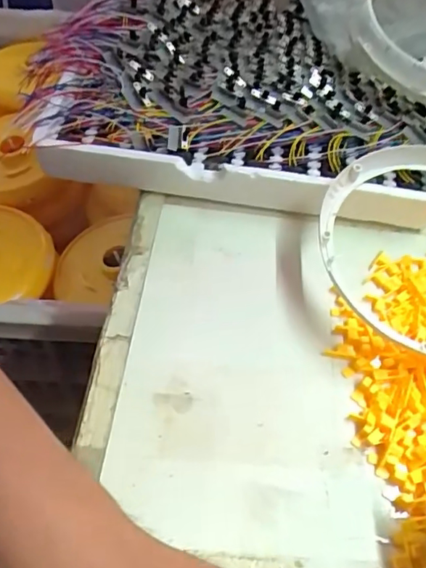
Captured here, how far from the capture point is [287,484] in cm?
32.9

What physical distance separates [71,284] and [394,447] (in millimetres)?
451

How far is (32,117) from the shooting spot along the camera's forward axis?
1.465 ft

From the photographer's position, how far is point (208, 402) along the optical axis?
0.357 metres

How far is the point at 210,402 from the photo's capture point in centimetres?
35.7

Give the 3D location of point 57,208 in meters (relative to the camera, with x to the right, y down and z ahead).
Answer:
(-0.218, -0.105, 0.741)

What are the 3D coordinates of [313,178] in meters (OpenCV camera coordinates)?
(0.082, -0.087, 0.435)

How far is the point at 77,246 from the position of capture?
0.713 m

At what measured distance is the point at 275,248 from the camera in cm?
43.5

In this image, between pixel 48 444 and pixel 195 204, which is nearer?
pixel 48 444

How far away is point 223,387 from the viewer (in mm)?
365

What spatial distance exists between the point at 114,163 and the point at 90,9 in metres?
0.217

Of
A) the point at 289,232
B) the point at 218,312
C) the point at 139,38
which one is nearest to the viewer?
the point at 218,312

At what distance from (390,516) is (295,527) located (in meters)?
0.060

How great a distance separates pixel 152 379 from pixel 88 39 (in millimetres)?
338

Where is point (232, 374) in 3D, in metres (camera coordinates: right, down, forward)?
(0.014, 0.064, 0.372)

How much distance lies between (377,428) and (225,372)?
10.8cm

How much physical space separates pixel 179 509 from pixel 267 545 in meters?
0.055

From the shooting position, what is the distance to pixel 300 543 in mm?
309

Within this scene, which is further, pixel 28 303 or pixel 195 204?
pixel 28 303

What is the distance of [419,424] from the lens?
34.4cm

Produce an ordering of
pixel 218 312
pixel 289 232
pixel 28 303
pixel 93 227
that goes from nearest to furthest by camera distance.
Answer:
pixel 218 312 < pixel 289 232 < pixel 28 303 < pixel 93 227
